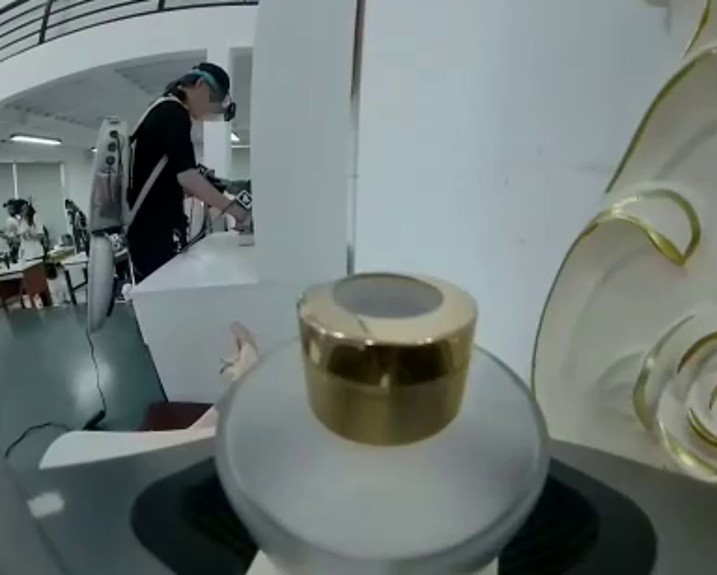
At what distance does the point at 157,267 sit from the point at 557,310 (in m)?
1.426

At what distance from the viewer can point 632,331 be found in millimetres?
78

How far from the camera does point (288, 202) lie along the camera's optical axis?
75.0 cm

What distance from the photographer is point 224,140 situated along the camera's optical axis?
275.2 cm

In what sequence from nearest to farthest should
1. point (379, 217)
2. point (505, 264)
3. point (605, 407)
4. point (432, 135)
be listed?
point (605, 407), point (505, 264), point (432, 135), point (379, 217)

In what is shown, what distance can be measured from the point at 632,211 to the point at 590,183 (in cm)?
8.9

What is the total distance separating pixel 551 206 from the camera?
17.3cm

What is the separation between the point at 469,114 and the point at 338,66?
0.606 metres

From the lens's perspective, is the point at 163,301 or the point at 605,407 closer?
the point at 605,407

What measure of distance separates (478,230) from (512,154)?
0.269 feet

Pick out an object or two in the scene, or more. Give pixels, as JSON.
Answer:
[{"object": "gold cap", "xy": [387, 353]}, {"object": "small bottle", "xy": [381, 445]}]

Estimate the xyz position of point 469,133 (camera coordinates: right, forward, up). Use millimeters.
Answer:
(112, 261, 162)

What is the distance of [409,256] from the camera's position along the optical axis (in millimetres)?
446

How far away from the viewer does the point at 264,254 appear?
2.551ft

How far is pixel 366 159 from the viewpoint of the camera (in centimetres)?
66.0

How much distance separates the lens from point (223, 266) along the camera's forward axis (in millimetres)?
942

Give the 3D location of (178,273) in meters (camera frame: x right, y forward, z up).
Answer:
(-0.601, 0.870, 0.051)

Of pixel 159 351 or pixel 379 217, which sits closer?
pixel 379 217
